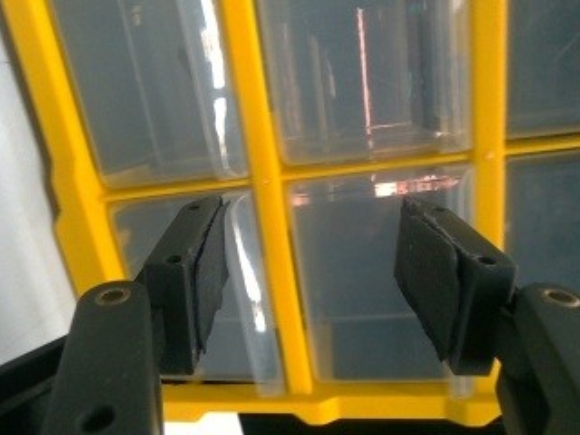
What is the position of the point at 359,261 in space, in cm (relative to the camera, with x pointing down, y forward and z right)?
(2.2, 19.2, 3.4)

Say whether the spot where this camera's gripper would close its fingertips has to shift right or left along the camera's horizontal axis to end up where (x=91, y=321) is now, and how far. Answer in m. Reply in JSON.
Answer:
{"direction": "left", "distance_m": 0.038}

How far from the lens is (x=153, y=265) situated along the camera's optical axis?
7.4 centimetres

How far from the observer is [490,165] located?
0.17 metres

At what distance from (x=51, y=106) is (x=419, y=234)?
17.6 centimetres

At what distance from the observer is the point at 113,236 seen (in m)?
0.20

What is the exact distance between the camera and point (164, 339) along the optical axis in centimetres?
7.4

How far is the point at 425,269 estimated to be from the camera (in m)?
0.09

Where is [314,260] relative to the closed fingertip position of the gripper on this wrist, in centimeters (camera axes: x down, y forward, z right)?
(1.2, 8.2, 0.6)

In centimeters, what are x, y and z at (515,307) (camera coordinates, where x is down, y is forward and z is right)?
(1.6, 7.2, 4.1)

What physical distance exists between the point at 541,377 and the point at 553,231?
0.15m

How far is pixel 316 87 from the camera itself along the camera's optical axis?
0.564ft

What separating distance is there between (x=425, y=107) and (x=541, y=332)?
12.4 centimetres

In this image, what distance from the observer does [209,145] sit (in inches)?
6.85

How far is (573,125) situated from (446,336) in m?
0.14

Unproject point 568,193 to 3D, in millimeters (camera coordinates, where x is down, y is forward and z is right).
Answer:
(-11, 174, 122)

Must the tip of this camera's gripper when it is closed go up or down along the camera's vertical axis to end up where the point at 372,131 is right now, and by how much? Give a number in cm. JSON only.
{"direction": "up", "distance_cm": 4.6}

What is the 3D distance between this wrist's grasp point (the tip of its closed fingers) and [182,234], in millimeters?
39

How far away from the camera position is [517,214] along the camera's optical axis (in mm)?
179

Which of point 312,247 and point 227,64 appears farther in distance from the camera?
point 312,247

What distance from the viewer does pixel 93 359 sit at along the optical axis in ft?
0.18

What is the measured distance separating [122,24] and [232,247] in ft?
0.37

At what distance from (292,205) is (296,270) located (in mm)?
34

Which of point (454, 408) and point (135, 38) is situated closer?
point (135, 38)

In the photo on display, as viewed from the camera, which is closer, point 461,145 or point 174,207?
point 461,145
